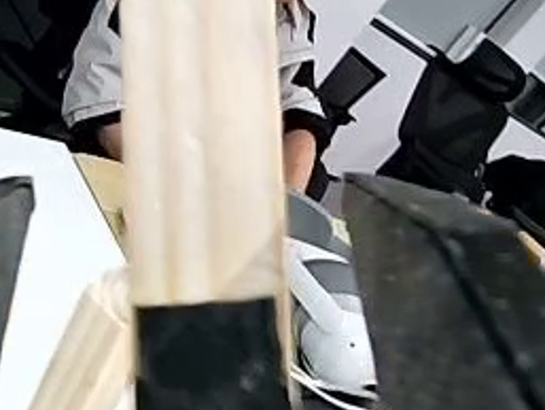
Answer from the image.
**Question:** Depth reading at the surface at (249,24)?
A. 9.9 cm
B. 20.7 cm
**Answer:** A

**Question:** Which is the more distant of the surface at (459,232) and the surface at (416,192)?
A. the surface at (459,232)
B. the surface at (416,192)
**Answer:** B

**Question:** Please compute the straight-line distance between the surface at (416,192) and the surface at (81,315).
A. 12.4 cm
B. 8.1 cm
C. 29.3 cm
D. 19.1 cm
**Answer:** A

